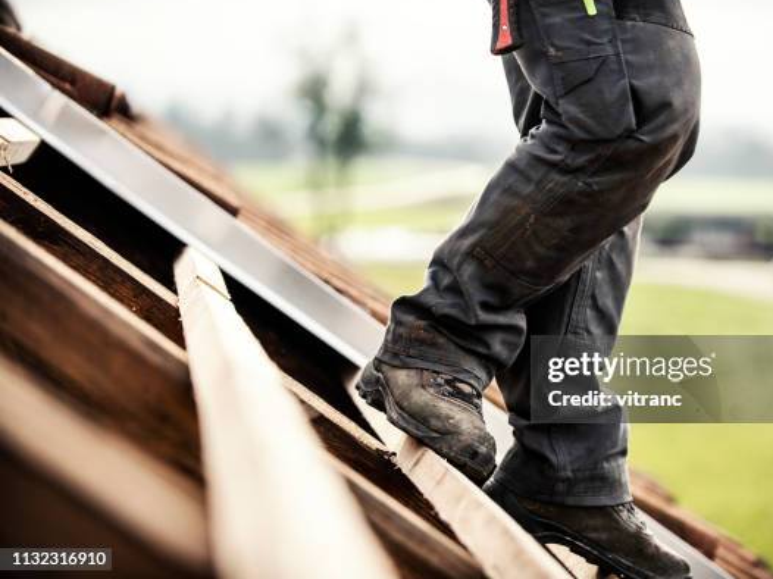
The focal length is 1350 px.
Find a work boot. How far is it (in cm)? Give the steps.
Position in the image: (434, 413)
Endpoints: (366, 365), (495, 465)
Apparent size = sqrt((495 - 366)^2 + (465 - 365)^2) = 163 px
Real size ≈ 29.3 cm
Depth = focal length * real size / apparent size = 1350 * 29.3 / 163 = 242.7 cm
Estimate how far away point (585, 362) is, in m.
2.63
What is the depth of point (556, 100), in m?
2.44
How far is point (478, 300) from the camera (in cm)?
247.8
